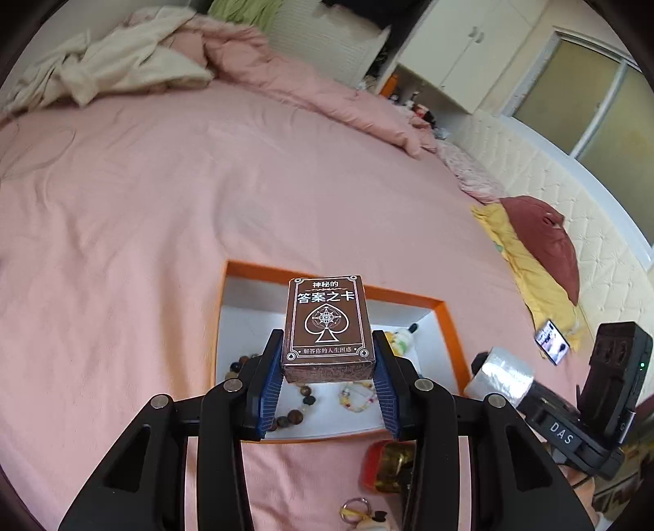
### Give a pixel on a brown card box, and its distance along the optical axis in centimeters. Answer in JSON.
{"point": [327, 323], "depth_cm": 11}

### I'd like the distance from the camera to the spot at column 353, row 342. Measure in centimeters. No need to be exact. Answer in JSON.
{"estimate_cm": 10}

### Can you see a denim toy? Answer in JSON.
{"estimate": false}

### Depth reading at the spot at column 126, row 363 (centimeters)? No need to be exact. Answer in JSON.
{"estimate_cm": 14}

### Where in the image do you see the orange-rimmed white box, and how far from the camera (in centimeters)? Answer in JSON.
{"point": [446, 323], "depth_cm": 26}

